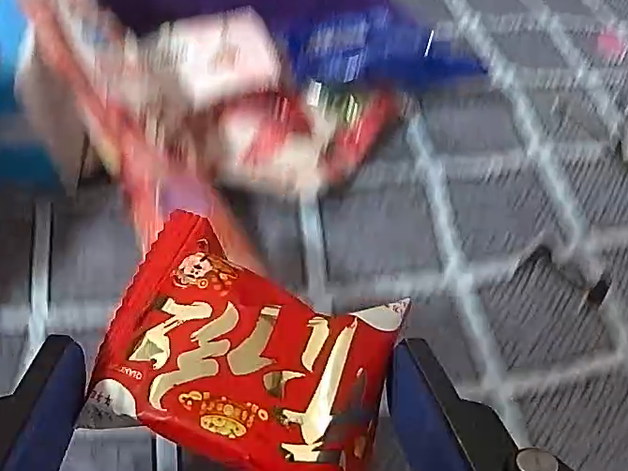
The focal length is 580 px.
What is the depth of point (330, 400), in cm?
10.4
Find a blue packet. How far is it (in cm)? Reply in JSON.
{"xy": [378, 45], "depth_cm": 17.6}
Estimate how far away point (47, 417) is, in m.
0.090
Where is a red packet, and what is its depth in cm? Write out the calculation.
Pixel: (212, 355)
Opposite edges: (112, 317), (376, 424)
Apparent size = sqrt((376 - 112)**2 + (424 - 317)**2) = 285 px
Physical size ~ 5.6 cm
Depth = focal length * physical size / apparent size = 580 * 5.6 / 285 = 11.4 cm
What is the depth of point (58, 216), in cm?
18.6
